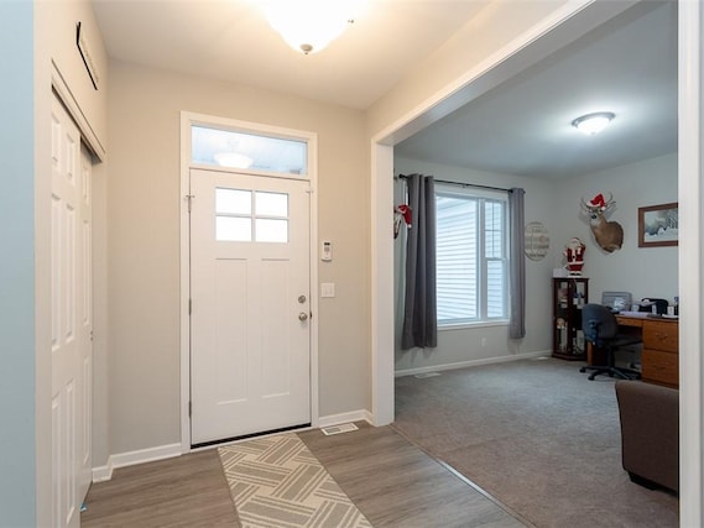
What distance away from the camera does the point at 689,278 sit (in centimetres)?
112

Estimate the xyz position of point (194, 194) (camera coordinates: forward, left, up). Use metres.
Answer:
(2.82, 1.13, 0.50)

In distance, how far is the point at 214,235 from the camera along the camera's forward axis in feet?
9.41

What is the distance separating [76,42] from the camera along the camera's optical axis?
174 cm

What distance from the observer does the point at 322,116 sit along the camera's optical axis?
3.22m

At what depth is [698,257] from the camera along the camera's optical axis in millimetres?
1097

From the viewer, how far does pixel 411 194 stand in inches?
181

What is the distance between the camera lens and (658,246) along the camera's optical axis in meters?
4.62

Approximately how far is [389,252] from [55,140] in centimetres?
226

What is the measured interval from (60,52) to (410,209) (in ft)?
11.3

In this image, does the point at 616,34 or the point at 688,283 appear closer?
the point at 688,283

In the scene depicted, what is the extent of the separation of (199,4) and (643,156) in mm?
5137

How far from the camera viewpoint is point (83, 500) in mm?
2179

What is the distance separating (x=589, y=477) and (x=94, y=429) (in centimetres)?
306

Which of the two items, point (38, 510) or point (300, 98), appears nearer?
point (38, 510)

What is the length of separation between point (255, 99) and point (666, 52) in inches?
112

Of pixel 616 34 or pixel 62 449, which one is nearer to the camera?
pixel 62 449

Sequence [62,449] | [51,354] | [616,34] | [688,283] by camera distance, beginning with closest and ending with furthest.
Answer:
1. [688,283]
2. [51,354]
3. [62,449]
4. [616,34]

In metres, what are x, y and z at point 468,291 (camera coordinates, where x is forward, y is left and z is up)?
(5.32, -1.65, -0.39)

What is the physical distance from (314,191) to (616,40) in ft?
7.45

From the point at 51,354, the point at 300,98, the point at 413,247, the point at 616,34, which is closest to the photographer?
the point at 51,354

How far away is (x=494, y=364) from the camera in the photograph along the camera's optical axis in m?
5.22

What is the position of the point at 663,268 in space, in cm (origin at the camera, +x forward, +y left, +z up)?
(457, -389, -6)
